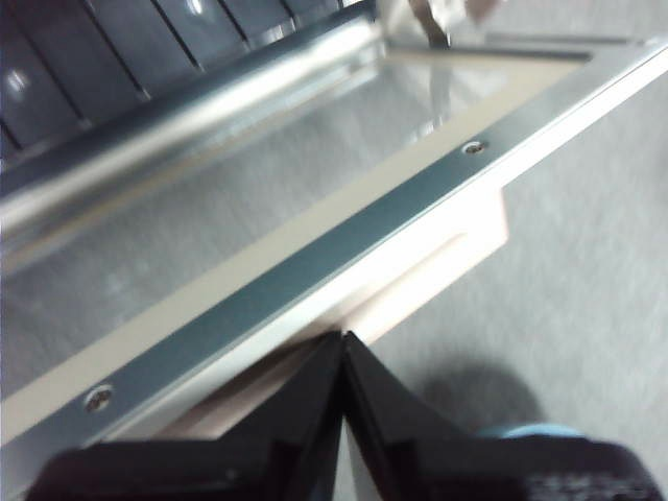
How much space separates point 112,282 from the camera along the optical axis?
25.3 centimetres

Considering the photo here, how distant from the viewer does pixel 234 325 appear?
4.50 inches

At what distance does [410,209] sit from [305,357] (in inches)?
1.96

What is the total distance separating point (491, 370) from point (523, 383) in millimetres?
25

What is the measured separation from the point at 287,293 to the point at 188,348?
0.027 meters

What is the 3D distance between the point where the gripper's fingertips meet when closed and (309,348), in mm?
13

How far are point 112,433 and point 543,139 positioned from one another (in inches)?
5.06

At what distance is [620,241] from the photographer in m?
0.349

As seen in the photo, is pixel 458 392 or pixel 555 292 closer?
pixel 458 392

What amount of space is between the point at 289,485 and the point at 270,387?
0.204 feet

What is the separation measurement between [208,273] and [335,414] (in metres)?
0.059

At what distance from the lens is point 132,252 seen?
255 millimetres

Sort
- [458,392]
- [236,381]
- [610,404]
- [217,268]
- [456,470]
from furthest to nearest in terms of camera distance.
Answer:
1. [610,404]
2. [458,392]
3. [217,268]
4. [236,381]
5. [456,470]

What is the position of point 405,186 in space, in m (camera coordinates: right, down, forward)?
(0.018, -0.019, 0.135)

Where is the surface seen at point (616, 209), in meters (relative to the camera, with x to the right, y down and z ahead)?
(0.202, -0.031, 0.351)

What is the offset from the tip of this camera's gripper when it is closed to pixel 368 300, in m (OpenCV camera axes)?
(0.007, -0.016, 0.012)

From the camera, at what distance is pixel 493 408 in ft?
1.018

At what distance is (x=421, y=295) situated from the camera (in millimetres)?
153

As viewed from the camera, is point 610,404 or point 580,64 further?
point 610,404

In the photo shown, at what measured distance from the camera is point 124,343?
0.127 m

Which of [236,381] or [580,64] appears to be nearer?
[236,381]

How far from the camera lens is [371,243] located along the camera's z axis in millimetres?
119

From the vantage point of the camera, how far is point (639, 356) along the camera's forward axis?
341 millimetres

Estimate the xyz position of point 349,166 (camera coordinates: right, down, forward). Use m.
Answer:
(0.005, -0.052, 0.288)

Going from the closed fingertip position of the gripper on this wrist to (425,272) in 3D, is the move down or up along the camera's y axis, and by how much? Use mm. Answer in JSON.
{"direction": "up", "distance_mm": 23}

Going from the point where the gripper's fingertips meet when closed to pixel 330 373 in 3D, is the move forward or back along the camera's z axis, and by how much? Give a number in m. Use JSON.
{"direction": "back", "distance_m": 0.019}

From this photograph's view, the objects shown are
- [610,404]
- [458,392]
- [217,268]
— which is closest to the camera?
[217,268]
